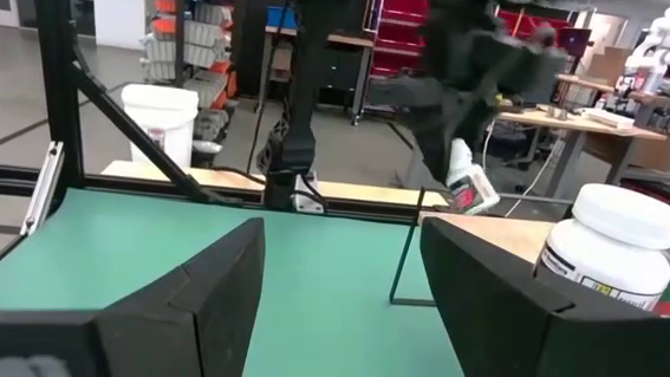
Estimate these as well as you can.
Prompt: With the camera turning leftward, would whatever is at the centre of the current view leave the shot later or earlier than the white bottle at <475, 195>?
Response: Later.

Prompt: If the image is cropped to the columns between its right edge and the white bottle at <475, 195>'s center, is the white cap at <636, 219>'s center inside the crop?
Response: Yes.

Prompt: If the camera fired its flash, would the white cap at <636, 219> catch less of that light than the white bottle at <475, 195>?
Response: No.

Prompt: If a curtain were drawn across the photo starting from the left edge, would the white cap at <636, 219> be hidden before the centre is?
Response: No.

